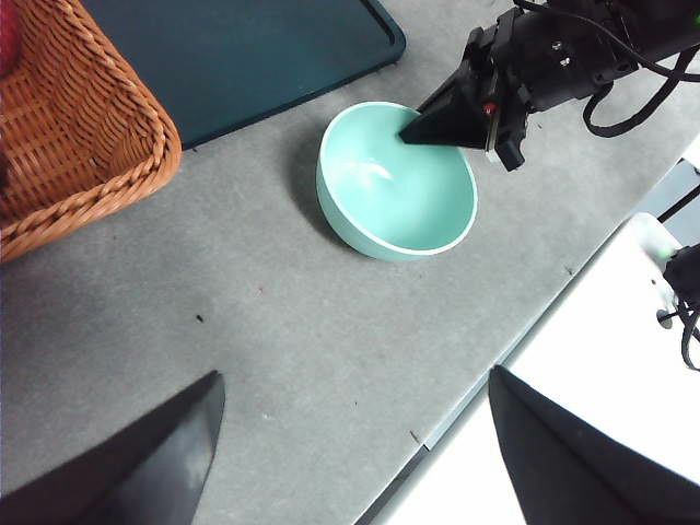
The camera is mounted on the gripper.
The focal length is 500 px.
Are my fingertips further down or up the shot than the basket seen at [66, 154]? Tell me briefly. The fingertips are further down in the shot.
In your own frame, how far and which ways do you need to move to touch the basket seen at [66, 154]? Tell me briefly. Estimate: 179 mm left, 27 mm up and 203 mm forward.
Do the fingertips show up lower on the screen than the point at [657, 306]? Yes.
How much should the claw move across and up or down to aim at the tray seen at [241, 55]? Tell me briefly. 93 mm left and 87 mm up should do it.
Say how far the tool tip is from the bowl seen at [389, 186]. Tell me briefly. approx 294 mm
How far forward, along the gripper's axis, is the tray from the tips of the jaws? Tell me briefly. 322 mm ahead.
